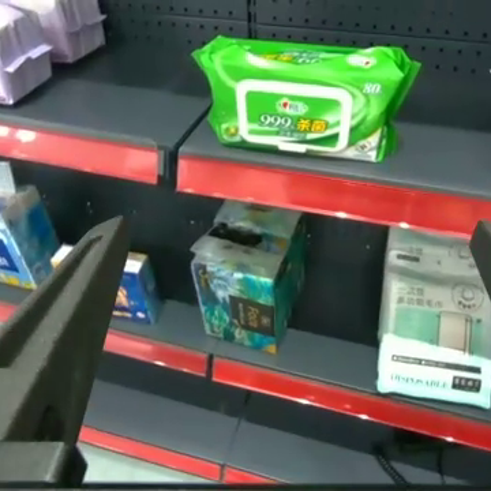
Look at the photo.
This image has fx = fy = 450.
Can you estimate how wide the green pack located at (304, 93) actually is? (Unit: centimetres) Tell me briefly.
Somewhere near 10.8 centimeters.
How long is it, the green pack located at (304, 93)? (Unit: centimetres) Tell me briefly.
Approximately 18.9 centimeters.
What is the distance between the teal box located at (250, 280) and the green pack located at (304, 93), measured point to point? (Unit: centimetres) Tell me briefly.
The distance is about 29.4 centimeters.
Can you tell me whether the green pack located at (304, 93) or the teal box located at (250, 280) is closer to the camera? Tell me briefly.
The green pack is nearer.
